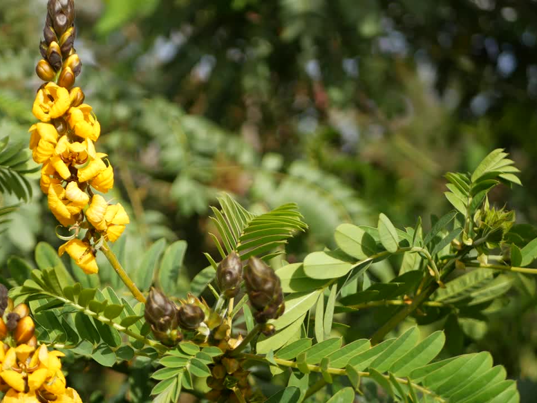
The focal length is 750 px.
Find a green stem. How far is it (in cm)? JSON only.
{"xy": [330, 370], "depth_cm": 51.4}
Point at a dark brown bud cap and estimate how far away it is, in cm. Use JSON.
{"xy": [230, 275], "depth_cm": 50.1}
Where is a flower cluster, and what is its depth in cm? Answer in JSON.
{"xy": [18, 356], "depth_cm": 46.0}
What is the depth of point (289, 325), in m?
0.53
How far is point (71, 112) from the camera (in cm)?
49.9
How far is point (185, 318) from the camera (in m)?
0.49
